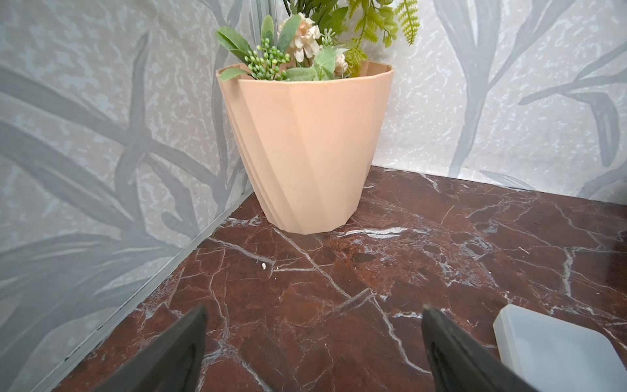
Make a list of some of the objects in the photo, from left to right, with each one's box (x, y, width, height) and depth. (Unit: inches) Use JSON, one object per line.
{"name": "artificial green plant", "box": [216, 14, 128, 67], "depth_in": 7.8}
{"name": "beige flower pot", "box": [219, 62, 174, 172], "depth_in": 8.3}
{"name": "cream artificial flower", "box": [278, 13, 43, 49], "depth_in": 8.0}
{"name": "cream artificial flower", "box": [335, 53, 13, 22], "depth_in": 8.9}

